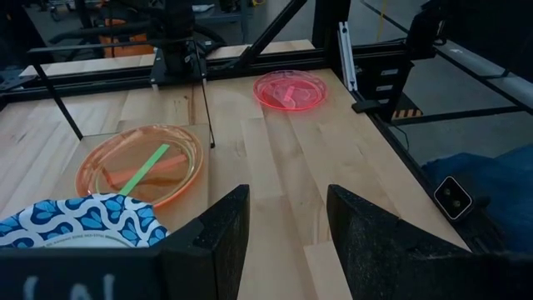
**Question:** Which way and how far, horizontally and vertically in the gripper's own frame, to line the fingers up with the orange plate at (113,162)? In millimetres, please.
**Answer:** 219 millimetres to the left and 80 millimetres down

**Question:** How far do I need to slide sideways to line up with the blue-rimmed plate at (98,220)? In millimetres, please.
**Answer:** 167 millimetres to the left

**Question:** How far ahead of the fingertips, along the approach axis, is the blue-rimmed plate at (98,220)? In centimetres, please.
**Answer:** 11.4 centimetres

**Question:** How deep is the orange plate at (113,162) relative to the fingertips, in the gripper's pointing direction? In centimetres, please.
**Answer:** 23.7 centimetres

